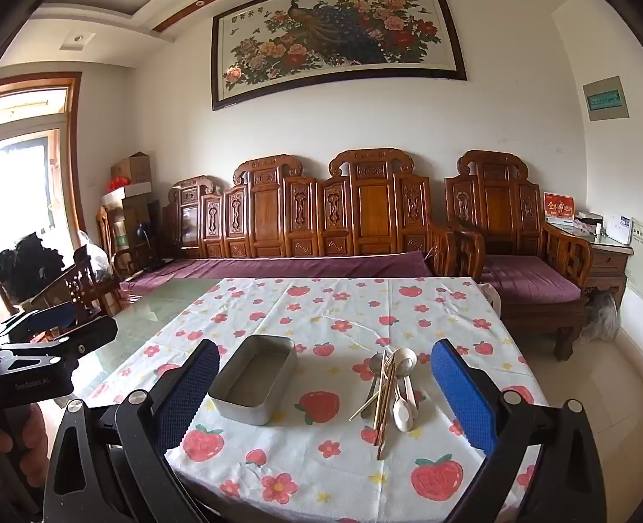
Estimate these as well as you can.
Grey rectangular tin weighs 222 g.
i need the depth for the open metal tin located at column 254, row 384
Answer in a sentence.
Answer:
That's 0.5 m.
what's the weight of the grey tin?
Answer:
The grey tin weighs 222 g.
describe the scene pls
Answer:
A two-jawed gripper with blue pads faces a table with a strawberry-print cloth, a grey metal tin and some spoons and chopsticks, with carved wooden seating behind.
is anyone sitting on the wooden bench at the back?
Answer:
No, it's empty.
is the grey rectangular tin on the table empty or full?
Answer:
The tin is empty.
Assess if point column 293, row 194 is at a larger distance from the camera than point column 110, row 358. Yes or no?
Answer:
Yes.
